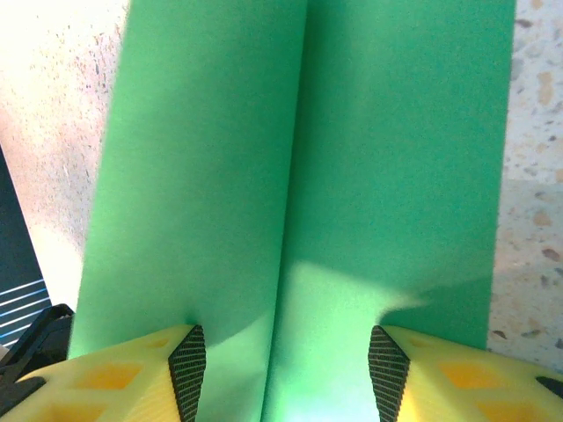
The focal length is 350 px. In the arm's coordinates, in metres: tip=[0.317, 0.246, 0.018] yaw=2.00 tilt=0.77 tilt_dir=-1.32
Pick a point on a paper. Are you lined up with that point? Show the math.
Paper: pixel (387, 158)
Where the gripper would land, going straight down: (327, 313)
Offset right in the picture ~ 0.016 m
Offset up in the picture ~ 0.050 m
Picture right, in the arm's axes = (cos(yaw), sin(yaw)) = (cos(2.00), sin(2.00)) = (-0.416, 0.909)
Picture up, in the arm's axes = (-sin(yaw), cos(yaw)) = (-0.909, -0.416)
Move = offset right * picture right + offset up * picture up = 0.016 * (-0.416, 0.909) + 0.050 * (-0.909, -0.416) = (-0.052, -0.006) m
New position = tip + move = (0.317, 0.246) + (-0.052, -0.006) = (0.265, 0.240) m
Distance to move = sqrt((-0.052)**2 + (-0.006)**2) = 0.052 m
Lined up (within 0.02 m)? 0.052 >= 0.02, so no
